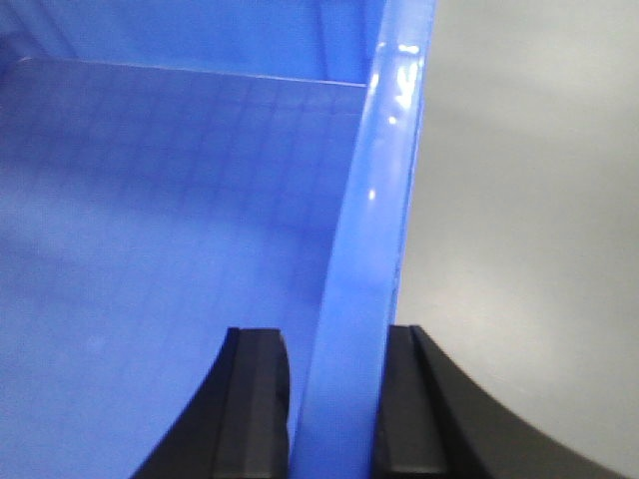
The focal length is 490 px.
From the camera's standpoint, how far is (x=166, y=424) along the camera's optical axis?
0.254 meters

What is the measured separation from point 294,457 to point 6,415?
20.8 centimetres

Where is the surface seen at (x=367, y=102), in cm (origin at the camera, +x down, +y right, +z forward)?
(-4.0, 1.6, 16.3)

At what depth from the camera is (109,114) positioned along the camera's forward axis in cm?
34.8

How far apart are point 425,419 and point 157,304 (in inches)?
8.65

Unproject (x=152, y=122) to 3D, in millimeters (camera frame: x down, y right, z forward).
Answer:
(-69, -116, 344)

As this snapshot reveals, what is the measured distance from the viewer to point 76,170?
0.326 m

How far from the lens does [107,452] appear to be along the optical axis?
25.2 centimetres

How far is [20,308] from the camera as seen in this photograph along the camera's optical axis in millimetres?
292

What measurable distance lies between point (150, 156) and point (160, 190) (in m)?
0.028

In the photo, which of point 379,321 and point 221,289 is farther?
point 221,289

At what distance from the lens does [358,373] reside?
98 mm

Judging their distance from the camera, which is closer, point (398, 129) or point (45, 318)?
point (398, 129)

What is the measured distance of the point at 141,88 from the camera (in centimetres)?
35.2

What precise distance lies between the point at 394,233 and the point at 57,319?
231 millimetres

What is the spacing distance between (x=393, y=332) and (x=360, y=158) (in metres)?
0.054

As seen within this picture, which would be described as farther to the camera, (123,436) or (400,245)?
(123,436)

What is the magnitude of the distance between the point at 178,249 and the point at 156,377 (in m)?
0.072

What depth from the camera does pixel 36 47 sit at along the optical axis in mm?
371

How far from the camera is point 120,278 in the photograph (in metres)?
0.284

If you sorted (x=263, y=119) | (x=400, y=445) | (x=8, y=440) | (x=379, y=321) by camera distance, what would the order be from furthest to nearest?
(x=263, y=119), (x=8, y=440), (x=379, y=321), (x=400, y=445)

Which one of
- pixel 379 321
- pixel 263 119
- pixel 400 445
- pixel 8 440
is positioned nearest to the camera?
pixel 400 445

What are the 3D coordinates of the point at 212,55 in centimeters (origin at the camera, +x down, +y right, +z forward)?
(-10.9, -6.9, 32.2)
